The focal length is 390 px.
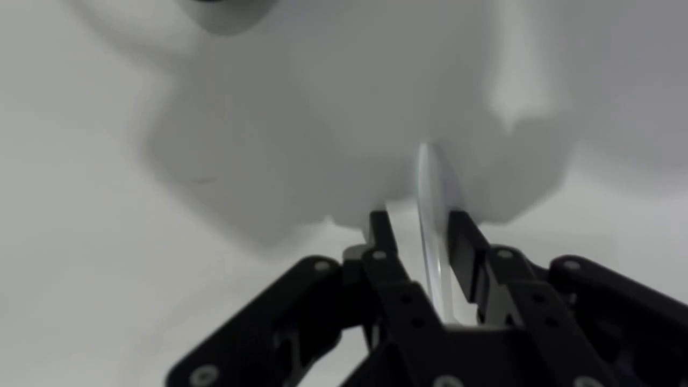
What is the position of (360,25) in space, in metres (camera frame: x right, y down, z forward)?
(0.005, -0.061, 0.142)

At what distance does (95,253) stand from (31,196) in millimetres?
34

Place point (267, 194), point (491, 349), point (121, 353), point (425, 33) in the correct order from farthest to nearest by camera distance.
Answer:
1. point (121, 353)
2. point (267, 194)
3. point (425, 33)
4. point (491, 349)

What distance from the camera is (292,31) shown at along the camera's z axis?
5.61 inches

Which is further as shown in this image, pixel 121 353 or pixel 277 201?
pixel 121 353

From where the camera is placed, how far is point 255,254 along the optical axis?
17.5 cm

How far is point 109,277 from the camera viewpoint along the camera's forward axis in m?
0.180

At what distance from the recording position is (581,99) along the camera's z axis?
5.96 inches

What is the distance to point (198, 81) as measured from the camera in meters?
0.149

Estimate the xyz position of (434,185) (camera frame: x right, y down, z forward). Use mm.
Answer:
(36, -4, 163)

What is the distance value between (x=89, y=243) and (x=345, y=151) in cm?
12.0

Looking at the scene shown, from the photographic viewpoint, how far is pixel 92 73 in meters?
0.147

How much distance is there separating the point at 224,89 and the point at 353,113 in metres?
0.050

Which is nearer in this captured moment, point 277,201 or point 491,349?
point 491,349

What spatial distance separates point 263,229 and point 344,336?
0.222ft

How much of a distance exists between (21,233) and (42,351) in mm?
66

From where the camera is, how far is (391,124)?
15.5 cm

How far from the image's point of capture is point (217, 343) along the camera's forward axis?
8.9cm

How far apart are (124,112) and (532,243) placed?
6.97 inches

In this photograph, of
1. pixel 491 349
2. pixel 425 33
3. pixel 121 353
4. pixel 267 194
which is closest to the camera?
pixel 491 349

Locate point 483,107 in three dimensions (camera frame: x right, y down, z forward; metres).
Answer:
(0.052, -0.033, 0.152)

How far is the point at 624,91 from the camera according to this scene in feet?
0.493
